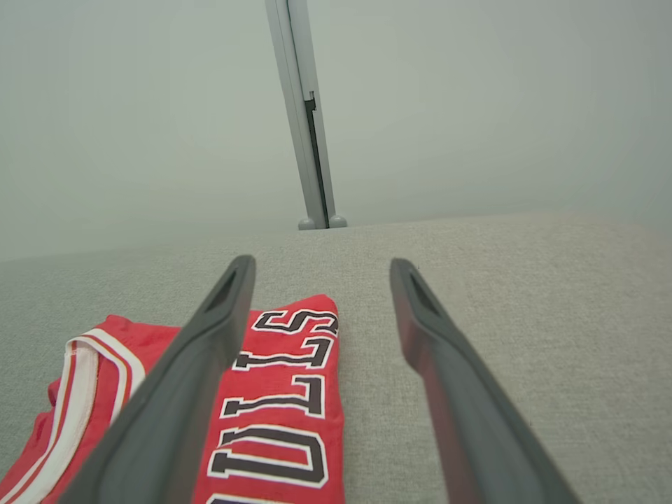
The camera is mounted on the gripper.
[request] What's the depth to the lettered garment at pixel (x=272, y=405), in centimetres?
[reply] 19.0 cm
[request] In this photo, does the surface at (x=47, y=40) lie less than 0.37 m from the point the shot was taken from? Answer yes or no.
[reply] No
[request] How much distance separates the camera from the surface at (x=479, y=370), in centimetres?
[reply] 7.1 cm
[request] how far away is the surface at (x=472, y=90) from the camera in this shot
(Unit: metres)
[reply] 0.589 m
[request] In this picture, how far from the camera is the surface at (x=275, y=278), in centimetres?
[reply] 35.6 cm
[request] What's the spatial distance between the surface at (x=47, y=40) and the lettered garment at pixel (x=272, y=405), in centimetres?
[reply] 81.9 cm
